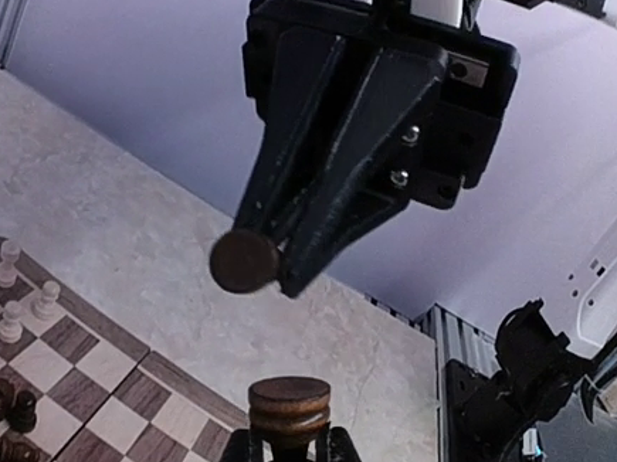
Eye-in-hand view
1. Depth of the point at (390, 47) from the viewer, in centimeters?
14.7 centimeters
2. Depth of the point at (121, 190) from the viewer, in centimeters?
49.9 centimeters
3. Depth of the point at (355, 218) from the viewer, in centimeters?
16.1 centimeters
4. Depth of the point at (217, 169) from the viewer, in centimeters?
64.5 centimeters
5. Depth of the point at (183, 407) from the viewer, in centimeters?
30.3 centimeters
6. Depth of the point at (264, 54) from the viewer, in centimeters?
15.9 centimeters
